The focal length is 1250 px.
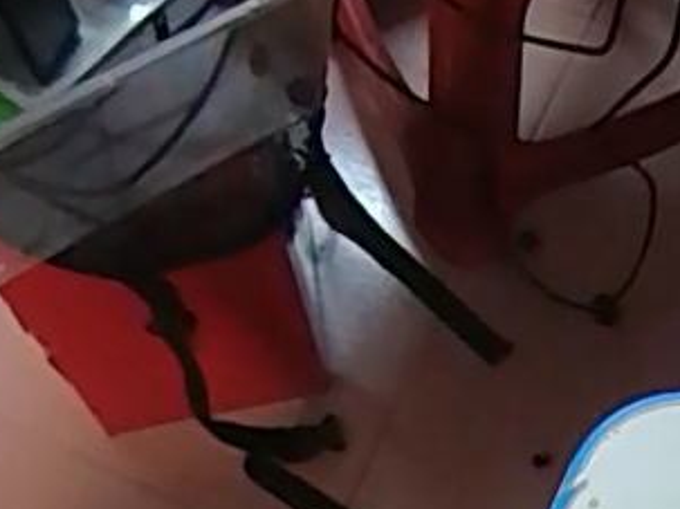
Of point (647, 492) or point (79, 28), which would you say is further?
point (79, 28)

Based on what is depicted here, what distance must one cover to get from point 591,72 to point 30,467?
698 mm

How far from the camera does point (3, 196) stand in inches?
31.93

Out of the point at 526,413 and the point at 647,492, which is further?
the point at 526,413

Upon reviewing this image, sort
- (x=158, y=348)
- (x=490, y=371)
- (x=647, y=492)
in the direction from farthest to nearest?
(x=490, y=371) → (x=158, y=348) → (x=647, y=492)

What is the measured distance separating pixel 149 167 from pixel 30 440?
39.4cm

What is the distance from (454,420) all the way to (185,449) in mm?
231

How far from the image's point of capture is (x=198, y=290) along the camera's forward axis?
36.60 inches

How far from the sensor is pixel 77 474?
3.584ft

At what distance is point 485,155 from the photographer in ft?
3.35

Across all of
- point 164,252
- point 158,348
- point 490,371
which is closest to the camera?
point 164,252

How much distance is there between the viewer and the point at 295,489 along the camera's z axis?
3.453ft

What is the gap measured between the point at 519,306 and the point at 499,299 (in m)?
0.02

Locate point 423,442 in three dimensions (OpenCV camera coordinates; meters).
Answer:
(0.073, 0.166, 1.097)

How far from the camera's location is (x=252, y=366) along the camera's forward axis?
1026 mm

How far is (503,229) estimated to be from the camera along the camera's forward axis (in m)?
1.17

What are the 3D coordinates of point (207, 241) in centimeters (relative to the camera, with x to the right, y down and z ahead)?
(-8.1, -0.8, 80.7)

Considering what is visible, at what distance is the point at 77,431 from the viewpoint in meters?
1.10

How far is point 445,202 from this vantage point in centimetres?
109.9

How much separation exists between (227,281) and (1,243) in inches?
6.96

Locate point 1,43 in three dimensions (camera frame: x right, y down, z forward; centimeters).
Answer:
(-20.3, -12.8, 80.9)

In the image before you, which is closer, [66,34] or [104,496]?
[66,34]
